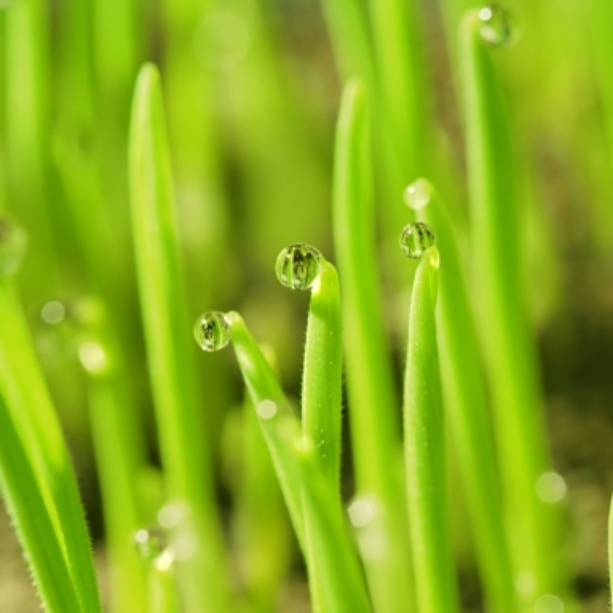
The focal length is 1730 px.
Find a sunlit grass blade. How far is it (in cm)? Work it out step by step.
Position in the image: (506, 323)
Edge pixels: (473, 11), (535, 601)
Apparent size = √((535 - 473)² + (601 - 11)²) = 593 px
Actual size ≈ 1.9 cm
Distance = focal length · actual size / apparent size = 1730 · 1.9 / 593 = 5.5 cm
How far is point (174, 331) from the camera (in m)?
0.052
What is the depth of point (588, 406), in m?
0.076
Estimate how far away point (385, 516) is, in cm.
6.0
